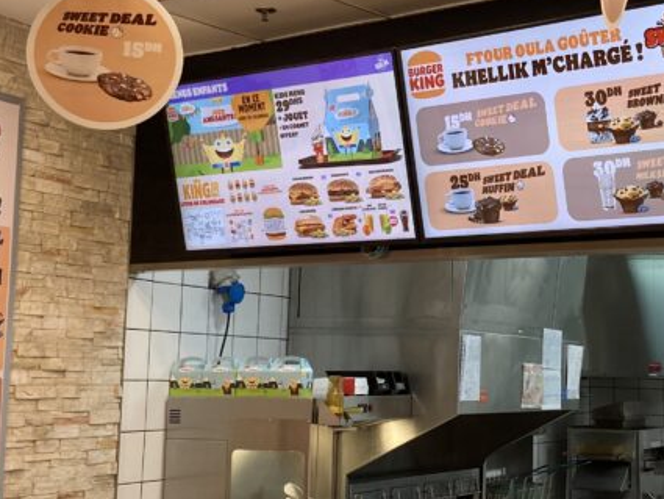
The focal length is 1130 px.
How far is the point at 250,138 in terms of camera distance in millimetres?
4771

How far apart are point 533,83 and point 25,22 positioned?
2.23 metres

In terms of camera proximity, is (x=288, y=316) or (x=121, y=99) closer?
(x=121, y=99)

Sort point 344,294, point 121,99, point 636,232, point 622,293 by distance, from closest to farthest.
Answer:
1. point 121,99
2. point 636,232
3. point 344,294
4. point 622,293

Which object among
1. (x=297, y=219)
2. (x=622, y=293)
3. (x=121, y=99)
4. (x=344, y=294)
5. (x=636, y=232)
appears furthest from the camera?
(x=622, y=293)

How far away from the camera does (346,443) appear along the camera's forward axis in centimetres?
591

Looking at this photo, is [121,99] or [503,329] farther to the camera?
[503,329]

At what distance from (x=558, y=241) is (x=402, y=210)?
2.16ft

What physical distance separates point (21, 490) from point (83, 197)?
126cm

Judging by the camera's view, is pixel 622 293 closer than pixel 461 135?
No

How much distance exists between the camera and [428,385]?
5.90m

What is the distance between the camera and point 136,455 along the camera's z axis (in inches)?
209

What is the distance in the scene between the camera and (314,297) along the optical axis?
6304 millimetres

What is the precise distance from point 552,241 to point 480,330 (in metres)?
2.11

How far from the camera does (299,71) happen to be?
453cm

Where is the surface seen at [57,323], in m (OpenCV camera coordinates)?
(-1.16, 0.31, 4.92)

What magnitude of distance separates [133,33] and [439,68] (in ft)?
4.41

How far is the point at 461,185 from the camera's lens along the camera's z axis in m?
4.16

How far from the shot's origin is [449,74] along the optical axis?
4.10 m

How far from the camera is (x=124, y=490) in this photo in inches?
206

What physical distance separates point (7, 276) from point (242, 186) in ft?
3.31

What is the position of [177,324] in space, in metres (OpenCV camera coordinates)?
(-0.74, 0.36, 5.59)

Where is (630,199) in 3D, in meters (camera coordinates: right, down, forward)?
(1.01, -0.17, 3.76)
